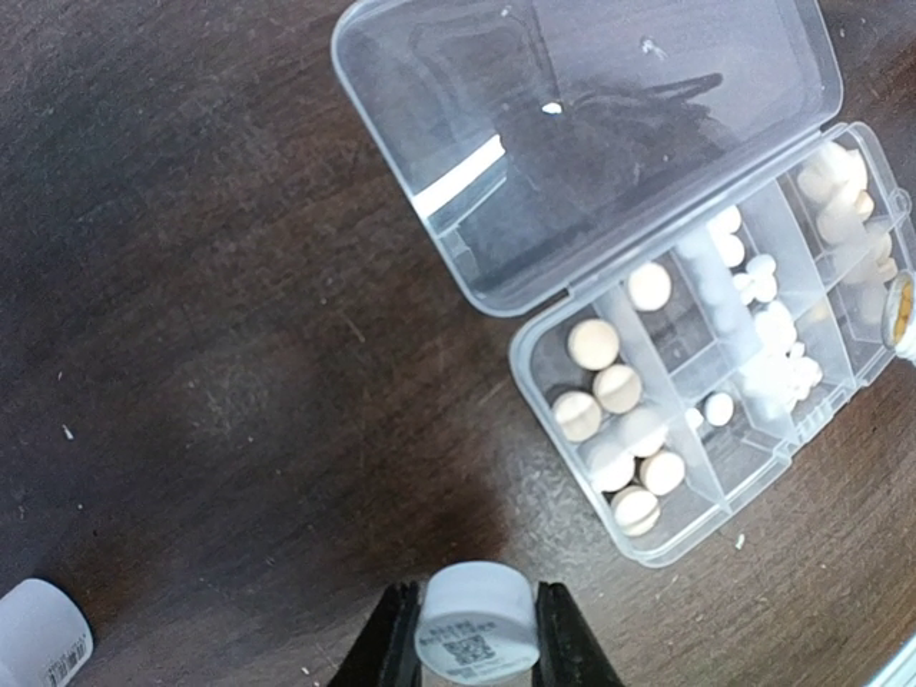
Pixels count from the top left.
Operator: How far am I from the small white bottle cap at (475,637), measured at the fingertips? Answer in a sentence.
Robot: The separation between the fingertips and the small white bottle cap at (475,637) measures 1.6 centimeters.
